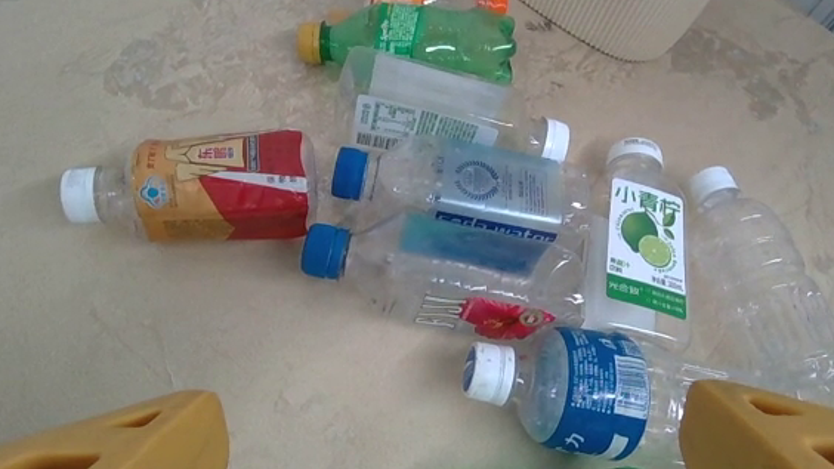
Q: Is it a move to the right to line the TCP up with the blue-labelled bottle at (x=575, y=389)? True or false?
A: True.
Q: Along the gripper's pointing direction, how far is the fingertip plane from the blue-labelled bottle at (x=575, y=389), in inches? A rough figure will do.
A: 6
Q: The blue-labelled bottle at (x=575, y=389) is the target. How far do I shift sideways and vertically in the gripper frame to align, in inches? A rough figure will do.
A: 3 to the right; 5 down
